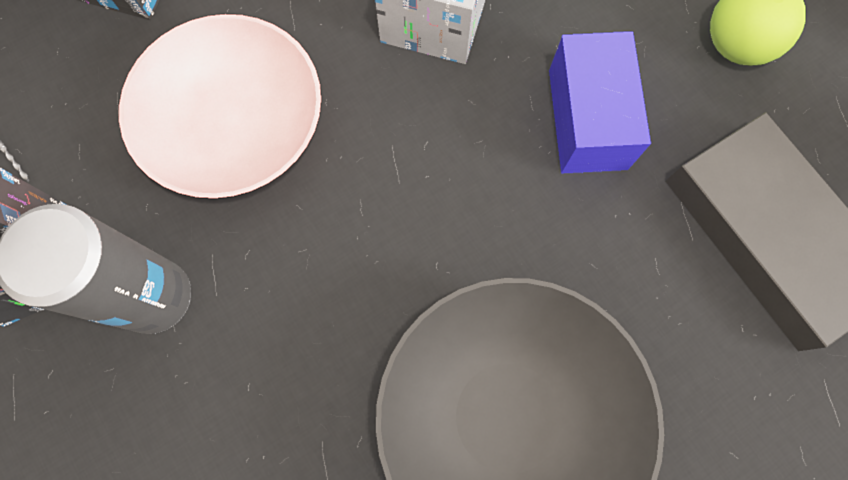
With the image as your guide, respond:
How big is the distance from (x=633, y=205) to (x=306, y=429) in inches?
11.05

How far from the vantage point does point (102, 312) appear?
34.5 centimetres

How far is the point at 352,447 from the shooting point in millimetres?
413

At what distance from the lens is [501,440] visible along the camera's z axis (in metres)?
0.410

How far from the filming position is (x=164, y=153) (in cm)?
45.4

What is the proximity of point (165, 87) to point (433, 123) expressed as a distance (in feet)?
0.668

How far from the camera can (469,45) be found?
473mm

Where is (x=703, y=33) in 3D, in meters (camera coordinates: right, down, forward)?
(0.222, -0.164, 0.493)

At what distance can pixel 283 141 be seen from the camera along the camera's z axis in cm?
46.1

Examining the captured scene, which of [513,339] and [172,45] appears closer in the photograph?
[513,339]

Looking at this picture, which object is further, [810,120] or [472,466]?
[810,120]

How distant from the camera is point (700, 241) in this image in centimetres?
44.9

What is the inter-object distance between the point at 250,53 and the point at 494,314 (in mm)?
271

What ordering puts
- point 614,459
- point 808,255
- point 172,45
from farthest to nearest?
point 172,45, point 808,255, point 614,459

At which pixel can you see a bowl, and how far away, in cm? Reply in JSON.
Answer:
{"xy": [518, 391], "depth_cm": 41.8}

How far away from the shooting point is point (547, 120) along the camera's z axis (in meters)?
0.473

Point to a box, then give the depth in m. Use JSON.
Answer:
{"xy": [774, 228], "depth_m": 0.418}

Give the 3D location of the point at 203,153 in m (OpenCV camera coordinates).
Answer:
(-0.164, -0.064, 0.462)

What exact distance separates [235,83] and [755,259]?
1.293 feet
